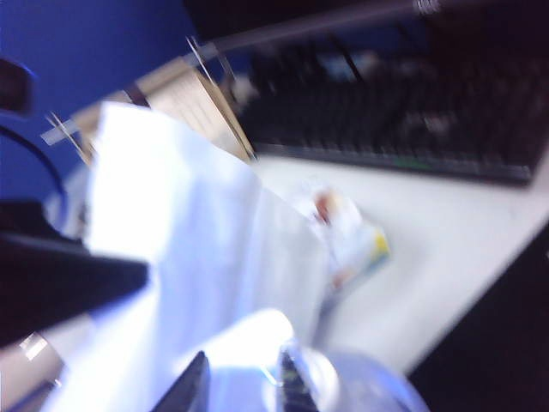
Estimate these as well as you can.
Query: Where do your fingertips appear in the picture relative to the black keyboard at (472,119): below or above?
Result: below
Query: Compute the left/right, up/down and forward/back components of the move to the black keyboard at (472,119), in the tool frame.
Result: right 7.2 inches; down 1.6 inches; forward 11.6 inches
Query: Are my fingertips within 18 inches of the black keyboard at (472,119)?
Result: yes
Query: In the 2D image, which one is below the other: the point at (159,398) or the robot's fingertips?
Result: the point at (159,398)
